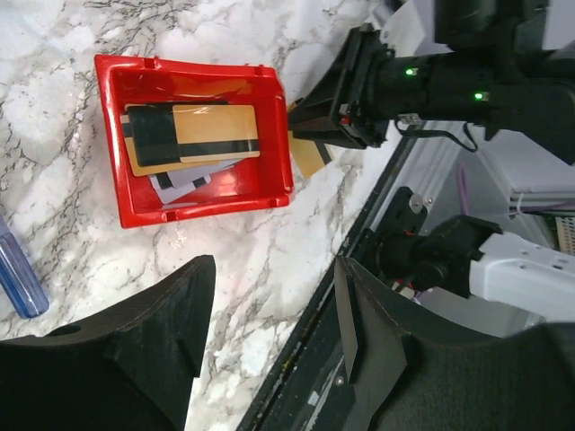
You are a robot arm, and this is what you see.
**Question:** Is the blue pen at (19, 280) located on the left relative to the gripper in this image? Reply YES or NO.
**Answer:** YES

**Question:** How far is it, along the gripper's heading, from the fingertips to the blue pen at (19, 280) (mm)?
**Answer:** About 54 mm, forward only.

